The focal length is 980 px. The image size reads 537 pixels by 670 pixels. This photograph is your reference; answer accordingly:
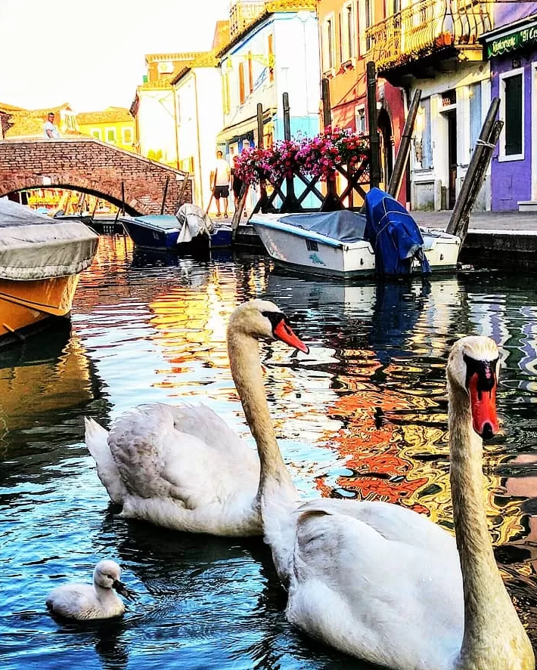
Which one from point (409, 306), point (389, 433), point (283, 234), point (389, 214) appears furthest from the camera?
point (283, 234)

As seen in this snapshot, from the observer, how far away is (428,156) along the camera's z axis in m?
24.2

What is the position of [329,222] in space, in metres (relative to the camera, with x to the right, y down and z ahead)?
(0.97, -1.80, 15.55)

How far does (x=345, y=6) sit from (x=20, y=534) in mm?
27665

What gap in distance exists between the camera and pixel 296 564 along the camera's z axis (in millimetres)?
3517

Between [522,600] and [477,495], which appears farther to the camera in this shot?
[522,600]

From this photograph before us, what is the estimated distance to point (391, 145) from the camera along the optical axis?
870 inches

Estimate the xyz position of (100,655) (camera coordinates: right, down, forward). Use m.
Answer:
(-0.57, 1.09, 3.39)

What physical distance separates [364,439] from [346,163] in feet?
48.8

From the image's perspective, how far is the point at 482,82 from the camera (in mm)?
20836

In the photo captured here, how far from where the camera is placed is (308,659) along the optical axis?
3.27m

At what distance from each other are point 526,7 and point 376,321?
429 inches

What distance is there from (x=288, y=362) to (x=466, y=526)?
5.79 meters

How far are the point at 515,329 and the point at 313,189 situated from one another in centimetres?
1243

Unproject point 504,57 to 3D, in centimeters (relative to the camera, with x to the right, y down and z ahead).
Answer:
(484, -570, 1974)

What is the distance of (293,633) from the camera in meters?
3.44

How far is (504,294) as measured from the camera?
38.6 ft

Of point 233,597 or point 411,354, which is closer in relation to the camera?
point 233,597

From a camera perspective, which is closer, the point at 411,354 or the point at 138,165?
the point at 411,354

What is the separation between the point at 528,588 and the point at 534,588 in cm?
2

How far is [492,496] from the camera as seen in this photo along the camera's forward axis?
15.3ft

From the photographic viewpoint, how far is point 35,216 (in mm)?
11268

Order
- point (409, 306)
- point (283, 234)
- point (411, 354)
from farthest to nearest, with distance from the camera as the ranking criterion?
point (283, 234) > point (409, 306) > point (411, 354)
